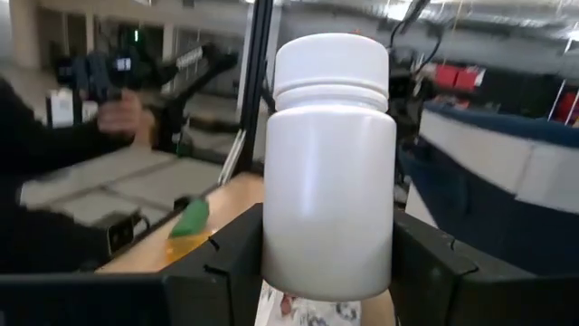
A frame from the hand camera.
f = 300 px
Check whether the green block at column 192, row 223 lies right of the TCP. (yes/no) no
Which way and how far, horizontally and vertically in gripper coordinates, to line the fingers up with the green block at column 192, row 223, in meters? left 0.152 meters, down 0.170 meters
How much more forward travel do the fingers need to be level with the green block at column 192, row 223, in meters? 0.269 meters
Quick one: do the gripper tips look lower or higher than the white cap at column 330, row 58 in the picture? lower
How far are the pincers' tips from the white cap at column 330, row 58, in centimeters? 5.5 centimeters
